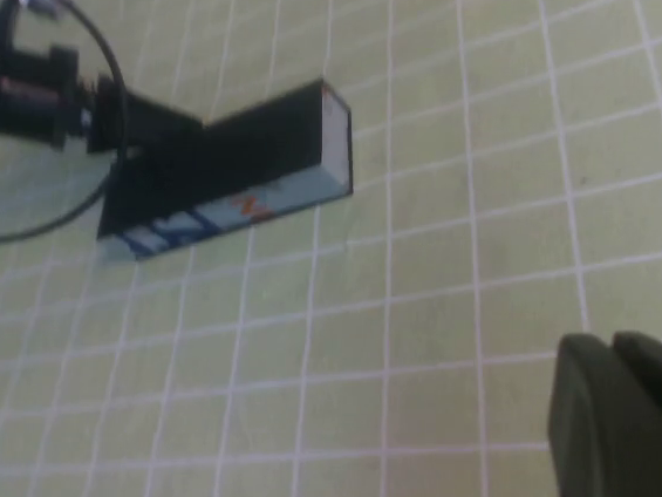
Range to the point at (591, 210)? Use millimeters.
340

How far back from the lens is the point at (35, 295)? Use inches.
21.2

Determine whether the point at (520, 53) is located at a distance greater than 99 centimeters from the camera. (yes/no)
No.

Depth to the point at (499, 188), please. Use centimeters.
37.1

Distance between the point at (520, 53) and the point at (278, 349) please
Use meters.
0.216

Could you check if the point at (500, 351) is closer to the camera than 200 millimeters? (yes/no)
No.

